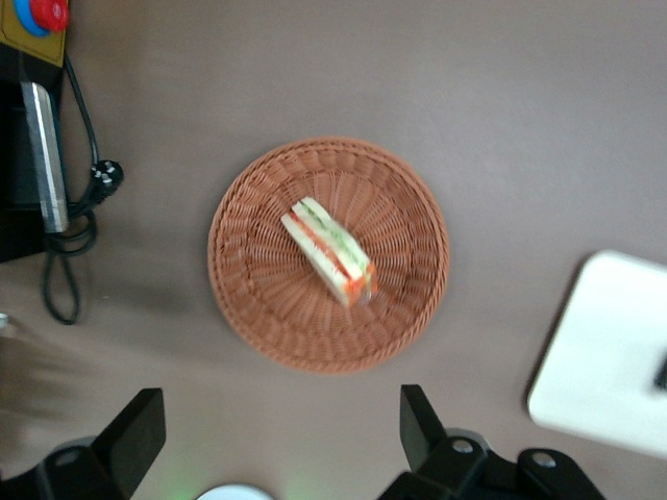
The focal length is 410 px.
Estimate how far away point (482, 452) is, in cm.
10.3
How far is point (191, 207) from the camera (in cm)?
53.0
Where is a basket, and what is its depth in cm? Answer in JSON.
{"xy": [251, 301], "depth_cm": 52.8}
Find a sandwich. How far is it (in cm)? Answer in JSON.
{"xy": [327, 253], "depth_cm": 44.1}
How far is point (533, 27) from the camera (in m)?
0.500
